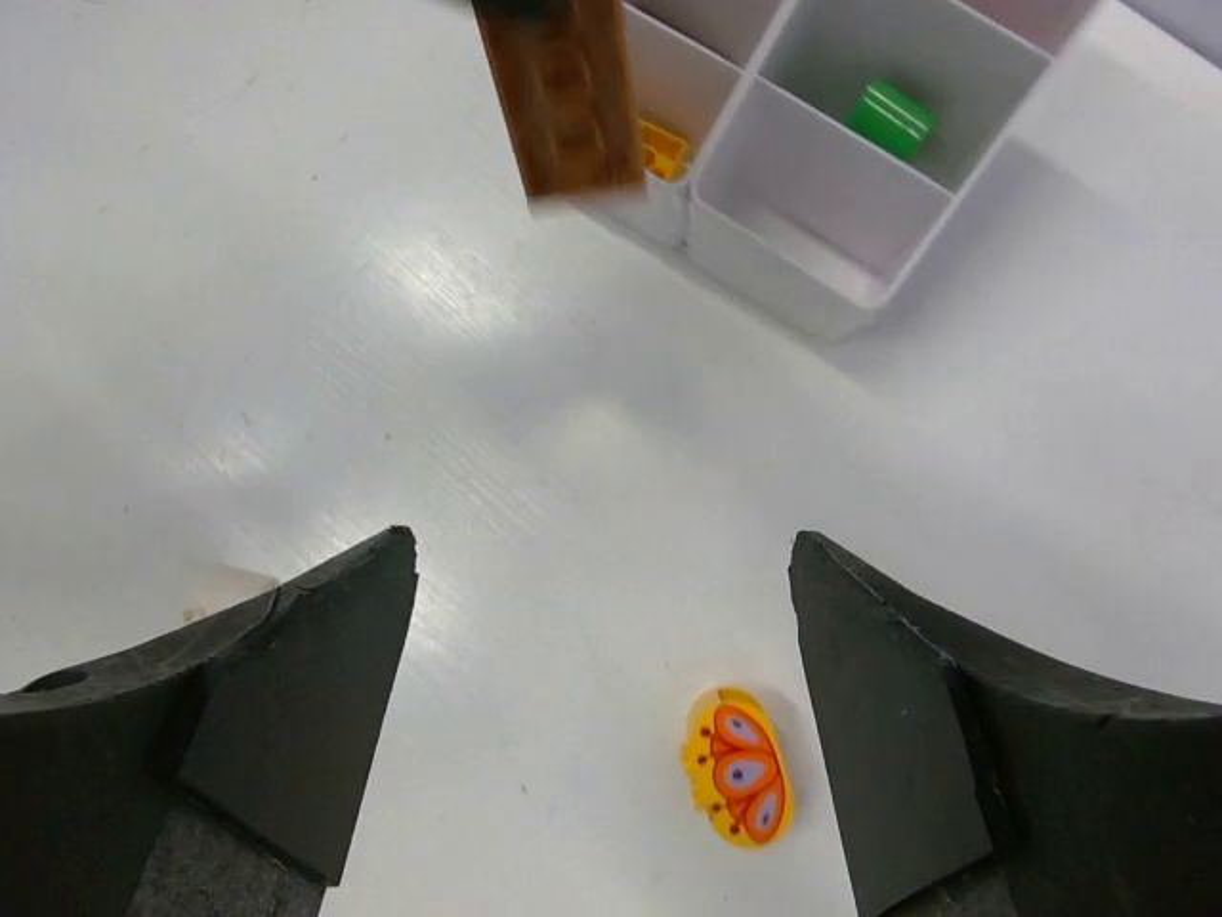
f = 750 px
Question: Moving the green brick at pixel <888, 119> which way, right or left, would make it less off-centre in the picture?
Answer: left

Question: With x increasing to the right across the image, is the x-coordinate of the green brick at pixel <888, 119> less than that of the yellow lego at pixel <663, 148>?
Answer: no

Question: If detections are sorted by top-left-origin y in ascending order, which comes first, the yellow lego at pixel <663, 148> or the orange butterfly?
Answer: the yellow lego

